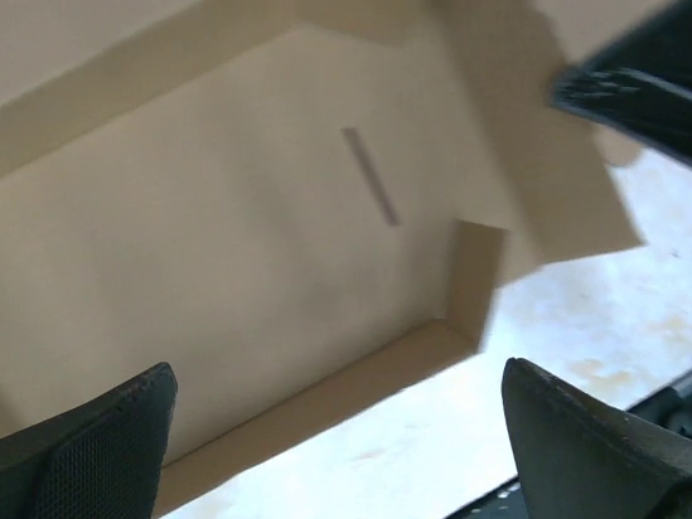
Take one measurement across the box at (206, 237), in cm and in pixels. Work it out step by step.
Actual span: about 20.6 cm
Opposite edges: (109, 48), (309, 436)
Span in pixels = sqrt((309 - 109)^2 + (436 - 48)^2) = 437 px
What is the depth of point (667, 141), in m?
0.209
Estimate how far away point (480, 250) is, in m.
0.305
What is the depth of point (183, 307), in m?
0.313
